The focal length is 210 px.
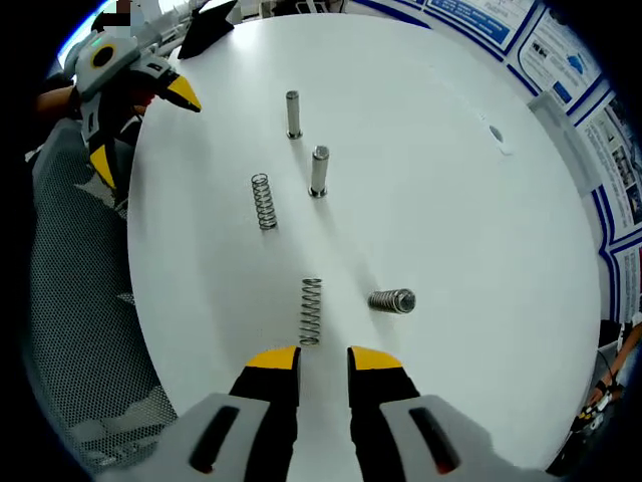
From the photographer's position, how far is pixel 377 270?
0.176 m

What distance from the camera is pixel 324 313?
164 mm

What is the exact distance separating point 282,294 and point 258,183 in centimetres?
10.2

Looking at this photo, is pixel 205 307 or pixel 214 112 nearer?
pixel 205 307

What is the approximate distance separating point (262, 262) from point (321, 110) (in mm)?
190

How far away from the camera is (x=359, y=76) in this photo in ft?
0.810

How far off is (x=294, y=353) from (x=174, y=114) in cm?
34.7

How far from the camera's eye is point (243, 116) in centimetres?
20.9

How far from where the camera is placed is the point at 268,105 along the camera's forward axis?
215mm

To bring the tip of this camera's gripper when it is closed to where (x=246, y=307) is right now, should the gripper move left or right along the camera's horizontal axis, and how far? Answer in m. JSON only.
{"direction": "left", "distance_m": 0.068}

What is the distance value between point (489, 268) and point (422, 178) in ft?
0.421

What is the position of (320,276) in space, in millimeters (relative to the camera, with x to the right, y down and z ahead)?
(-3, 23, 171)

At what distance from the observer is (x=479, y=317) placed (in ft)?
0.565

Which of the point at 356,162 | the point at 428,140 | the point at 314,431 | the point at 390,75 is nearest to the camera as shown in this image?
the point at 314,431

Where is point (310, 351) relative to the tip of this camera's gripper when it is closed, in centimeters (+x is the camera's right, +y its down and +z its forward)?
(-1.5, 2.1, 3.0)

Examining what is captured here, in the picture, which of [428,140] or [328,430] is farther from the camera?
[428,140]

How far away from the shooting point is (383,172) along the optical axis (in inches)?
7.92

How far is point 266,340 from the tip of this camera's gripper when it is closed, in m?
0.060

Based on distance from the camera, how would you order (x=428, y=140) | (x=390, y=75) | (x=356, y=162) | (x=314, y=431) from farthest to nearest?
(x=390, y=75)
(x=428, y=140)
(x=356, y=162)
(x=314, y=431)

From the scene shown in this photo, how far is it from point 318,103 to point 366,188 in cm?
13.5

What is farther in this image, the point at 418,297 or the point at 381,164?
the point at 381,164

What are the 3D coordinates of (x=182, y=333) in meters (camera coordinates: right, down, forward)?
(-0.128, 0.077, 0.148)

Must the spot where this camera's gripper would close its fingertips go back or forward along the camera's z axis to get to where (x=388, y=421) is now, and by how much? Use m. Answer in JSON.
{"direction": "back", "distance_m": 0.081}

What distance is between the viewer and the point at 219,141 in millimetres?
198

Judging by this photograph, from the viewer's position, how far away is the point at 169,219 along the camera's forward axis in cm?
17.2

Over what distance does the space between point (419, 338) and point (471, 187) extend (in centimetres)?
19.2

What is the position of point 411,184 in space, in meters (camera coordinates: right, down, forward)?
(0.091, -0.067, 0.201)
